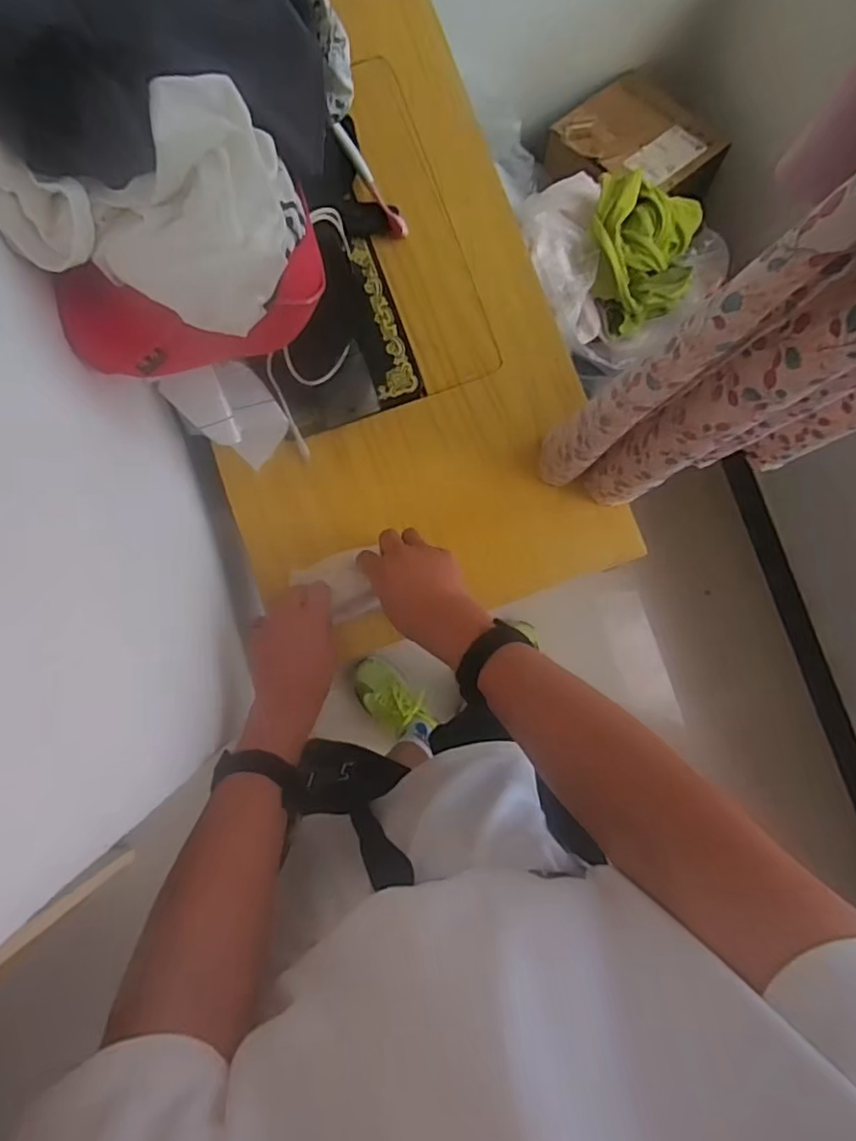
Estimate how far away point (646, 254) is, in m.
0.882
